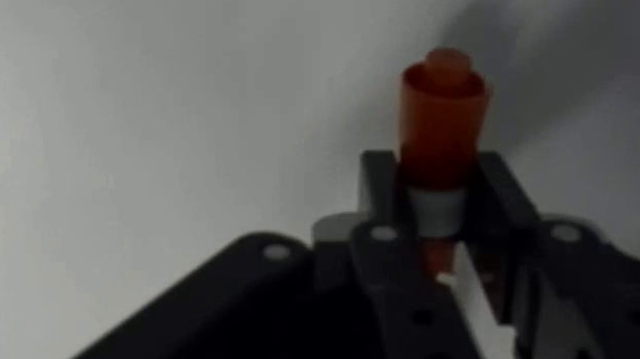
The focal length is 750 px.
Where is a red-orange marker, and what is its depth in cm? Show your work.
Pixel: (444, 88)
Edges: (399, 158), (473, 164)
Size in the image = √((473 − 399)² + (164 − 158)²) = 74 px
True size ≈ 1.6 cm
Distance = focal length × true size / size in the image = 750 × 1.6 / 74 = 16.2 cm
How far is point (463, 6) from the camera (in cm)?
19.3
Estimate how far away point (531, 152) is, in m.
0.204
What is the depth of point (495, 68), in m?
0.197
